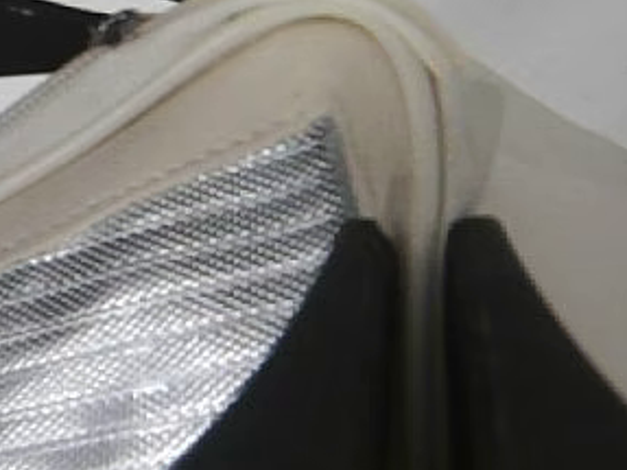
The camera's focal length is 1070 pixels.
Along the viewing direction, how far away is the surface at [298, 381] (cm)?
8.8 cm.

For my depth test, please say which of the surface at [479, 60] and the surface at [431, 252] is the farther object.
The surface at [479, 60].

If you measured straight from the surface at [230, 457] to the surface at [322, 368] with a ruler, what would you get (cm)?
1.3 cm.

If you measured from the camera, would the surface at [230, 457] or the surface at [398, 368] be closer?
The surface at [230, 457].

How far away from the viewer does the surface at [322, 368] sit (cm)?
9.0 cm.

How far into the scene is the surface at [400, 313], counting from the camera (cm)?
10.7 cm.

